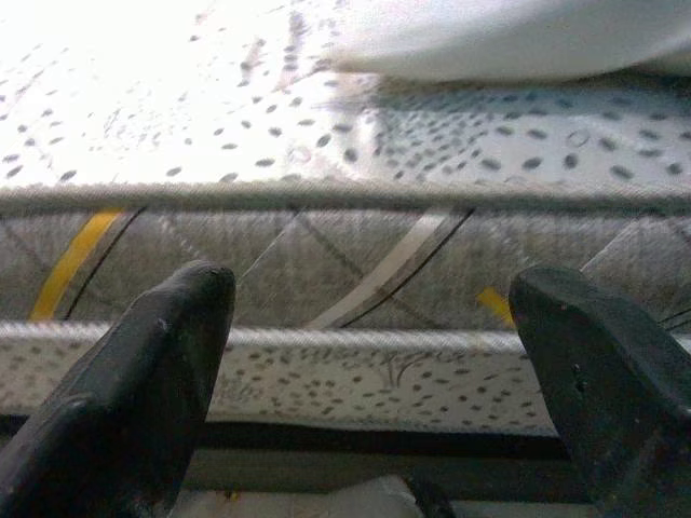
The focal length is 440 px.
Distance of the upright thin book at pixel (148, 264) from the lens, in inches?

upright thin book not found

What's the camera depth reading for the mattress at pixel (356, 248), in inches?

7.3 inches

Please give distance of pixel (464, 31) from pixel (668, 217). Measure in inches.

4.3 inches

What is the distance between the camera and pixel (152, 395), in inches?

2.5 inches

